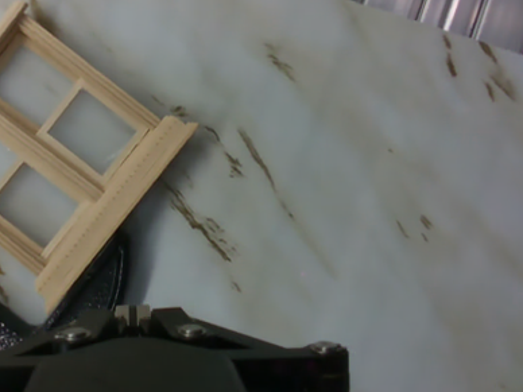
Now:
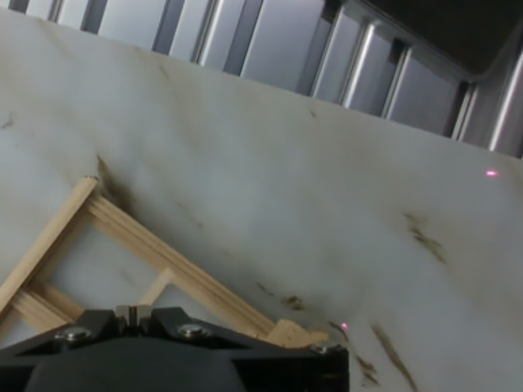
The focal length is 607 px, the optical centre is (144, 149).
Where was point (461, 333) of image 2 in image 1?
[307, 136]
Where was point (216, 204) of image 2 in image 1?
[121, 32]
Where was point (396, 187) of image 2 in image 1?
[259, 22]
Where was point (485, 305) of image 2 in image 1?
[326, 114]
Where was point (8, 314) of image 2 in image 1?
out of view
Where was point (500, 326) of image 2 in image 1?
[337, 132]
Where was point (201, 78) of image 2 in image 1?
out of view
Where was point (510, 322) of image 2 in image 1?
[345, 129]
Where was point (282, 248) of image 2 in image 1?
[171, 68]
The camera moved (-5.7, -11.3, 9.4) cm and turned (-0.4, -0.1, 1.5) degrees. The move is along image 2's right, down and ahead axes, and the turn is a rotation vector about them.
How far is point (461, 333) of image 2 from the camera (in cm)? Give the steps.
Match in image 1: (307, 136)
Lens distortion: small
Without the rotation = (307, 136) rotated by (0.4, 0.1, -1.5) degrees = (308, 127)
Shift in y = 127 − 333 = -206 px
Pixels from centre = 127 − 149 = -22 px
Depth = (focal length × move down − pixels from centre × move ahead) / shift = (607 × (-11.3) − (-22) × 9.4) / (-206) = (-6859.1 − (-206.8)) / (-206) = -6652.3 / (-206) = 32.3 cm
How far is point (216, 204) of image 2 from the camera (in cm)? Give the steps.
Match in image 1: (121, 32)
Lens distortion: small
Without the rotation = (121, 32) rotated by (0.4, 0.1, -1.5) degrees = (119, 28)
Shift in y = 28 − 204 = -176 px
Pixels from centre = 28 − 149 = -121 px
Depth = (focal length × move down − pixels from centre × move ahead) / shift = (607 × (-11.3) − (-121) × 9.4) / (-176) = (-6859.1 − (-1137.4)) / (-176) = -5721.7 / (-176) = 32.5 cm
